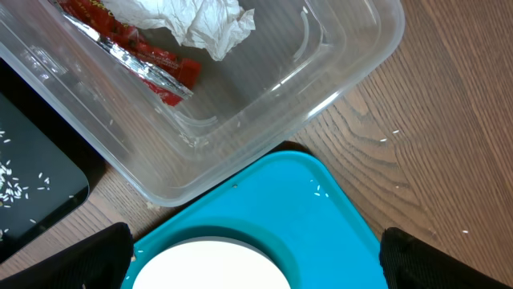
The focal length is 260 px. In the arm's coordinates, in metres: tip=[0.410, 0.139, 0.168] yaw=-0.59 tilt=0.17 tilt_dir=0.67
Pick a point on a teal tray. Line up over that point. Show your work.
Teal tray: at (280, 208)
Going straight down, the gripper lands at: (248, 128)
Offset right in the image ~ 0.036 m
Offset up in the image ~ -0.090 m
Image right, in the arm's axes = (cos(yaw), sin(yaw)) = (cos(-0.59), sin(-0.59)) = (0.831, -0.556)
Image up, in the arm's axes = (-sin(yaw), cos(yaw)) = (0.556, 0.831)
Move = offset right * image right + offset up * image up = 0.036 * (0.831, -0.556) + (-0.090) * (0.556, 0.831) = (-0.020, -0.095) m
Target = tip + move = (0.410, 0.139) + (-0.020, -0.095) = (0.390, 0.044) m
Distance to move = sqrt((-0.020)**2 + (-0.095)**2) = 0.097 m
Lined up before moving (within 0.02 m)? 0.097 >= 0.02, so no
